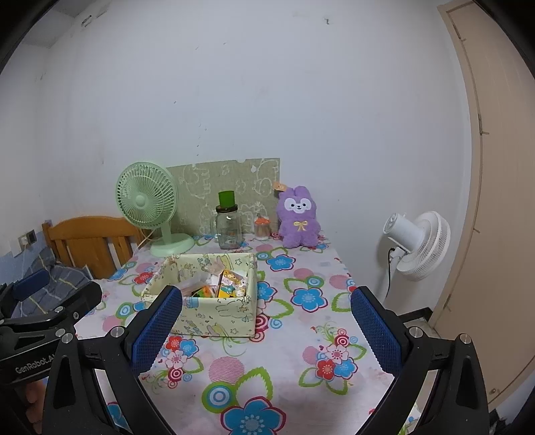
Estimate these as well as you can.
If the white fan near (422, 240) stays put and the purple plush is nudged so they separate, which way is the purple plush nudged, right or left, as the camera sees it? Answer: Left.
Is it untrue that the white fan is not right of the purple plush? Answer: Yes.
